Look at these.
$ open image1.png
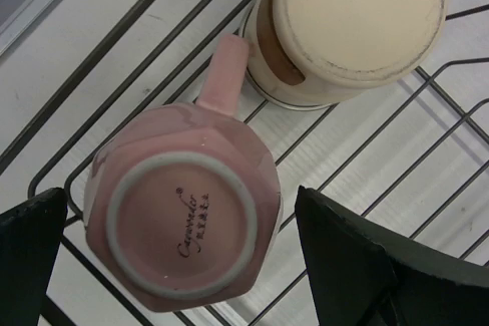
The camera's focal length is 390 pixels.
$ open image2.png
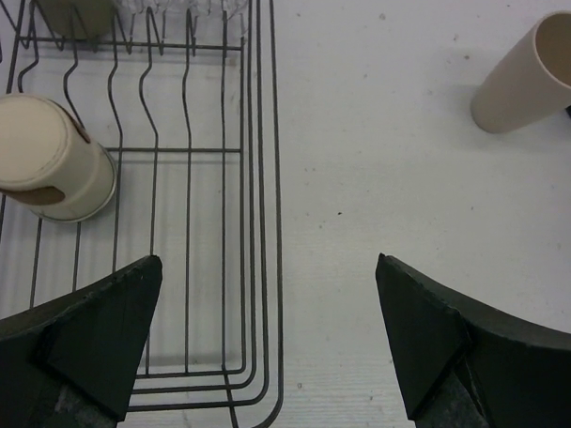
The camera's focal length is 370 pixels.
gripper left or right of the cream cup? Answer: right
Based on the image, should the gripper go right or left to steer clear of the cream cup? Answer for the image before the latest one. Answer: left
